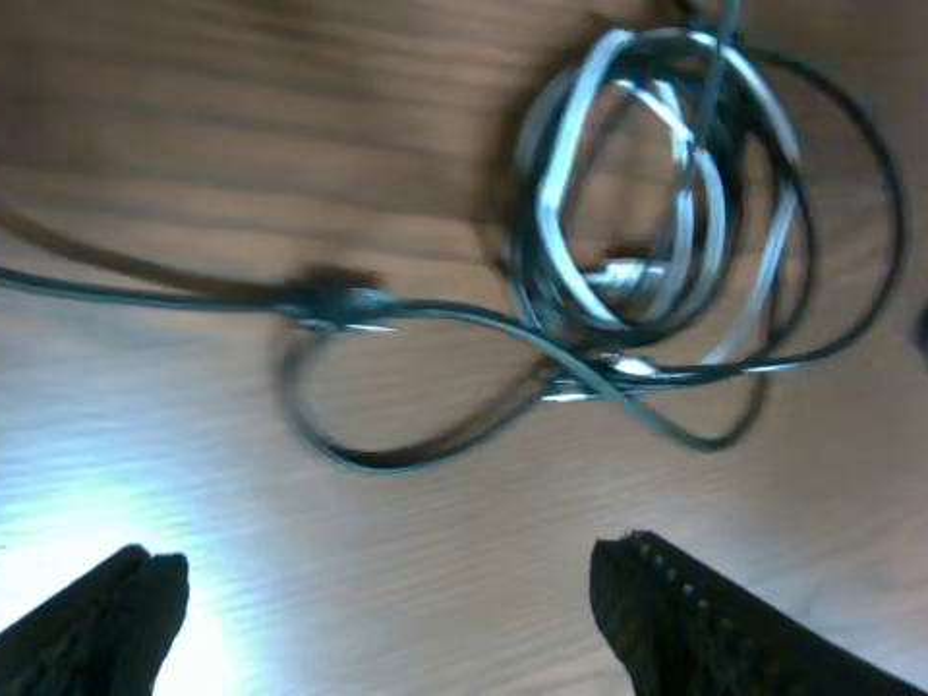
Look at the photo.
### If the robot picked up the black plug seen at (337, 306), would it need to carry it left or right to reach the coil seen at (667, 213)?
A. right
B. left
A.

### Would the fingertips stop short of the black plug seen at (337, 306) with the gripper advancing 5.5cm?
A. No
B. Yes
B.

